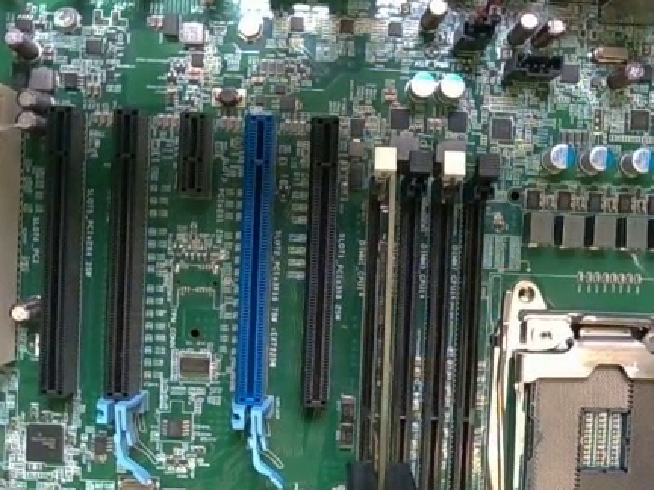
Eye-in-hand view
What is the direct line distance between the ram at (x=383, y=341) and the open metal CPU socket at (x=606, y=439)? Around 3.2in
Is the ram at (x=383, y=341) less than 4in from the camera? No
What's the depth of the spot at (x=253, y=416) in this frame? Around 7.2in
What distance separates the green motherboard at (x=199, y=341) from the camera? Around 7.7in
